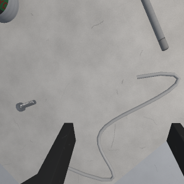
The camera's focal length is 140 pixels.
Input: Sideways adjustment for the pen at (x=155, y=23)?
1: 4cm left
2: 4cm right
Output: 2
Input: Quick one: lateral offset from the jaws to the bolt at (x=23, y=107)?
1: 12cm right
2: 12cm left
Output: 2
Input: What's the approach distance from the fingertips to the bolt at (x=23, y=107)?
1: 7cm
2: 4cm
Output: 1
Input: Would the pen at (x=155, y=23) remain out ahead of the end effector after it moves 3.9cm forward?
1: Yes
2: No
Output: 1
